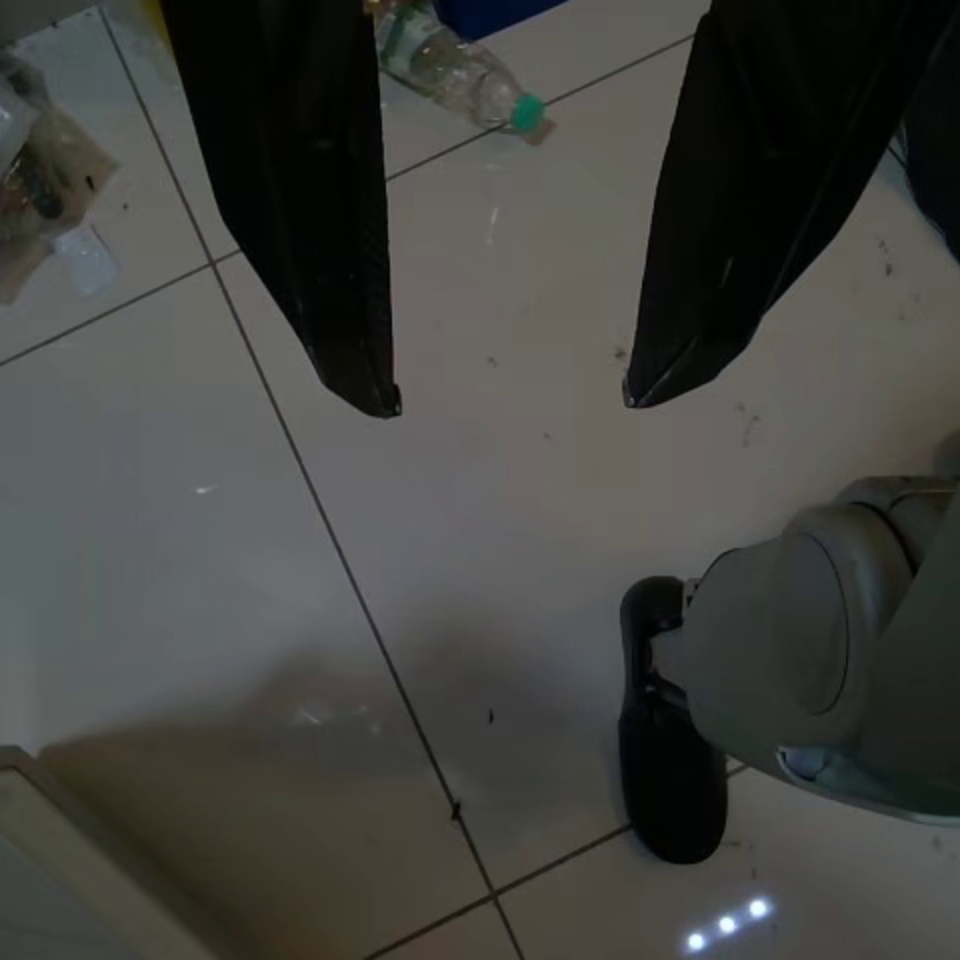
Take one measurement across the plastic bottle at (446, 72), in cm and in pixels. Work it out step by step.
True span: about 5.1 cm
Opposite edges: (428, 94), (469, 45)
Apparent span = sqrt((469 - 428)^2 + (94 - 45)^2) = 64 px
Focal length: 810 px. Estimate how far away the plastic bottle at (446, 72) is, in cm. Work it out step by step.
Depth = focal length * true span / apparent span = 810 * 5.1 / 64 = 64.5 cm
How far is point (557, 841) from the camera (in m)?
0.575
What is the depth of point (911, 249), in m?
0.640
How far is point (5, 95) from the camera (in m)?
0.621
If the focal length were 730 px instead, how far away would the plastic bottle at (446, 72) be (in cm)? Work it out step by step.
Depth = focal length * true span / apparent span = 730 * 5.1 / 64 = 58.2 cm
